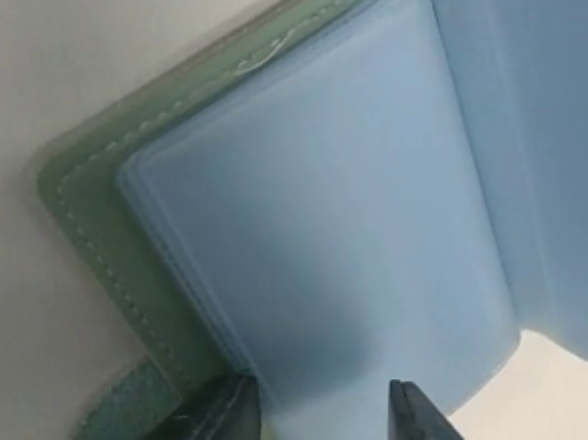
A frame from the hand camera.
Let me know the depth of the point at [152, 146]. Answer in m. -> That's 0.125 metres.
Which of these two is further from the camera: the card holder at [296, 214], the point at [11, 146]? -> The card holder at [296, 214], by depth.
What distance is the point at [560, 315] from the camera at, in m? -> 0.173 metres, roughly.
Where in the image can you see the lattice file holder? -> I can't tell, because I don't see any lattice file holder.
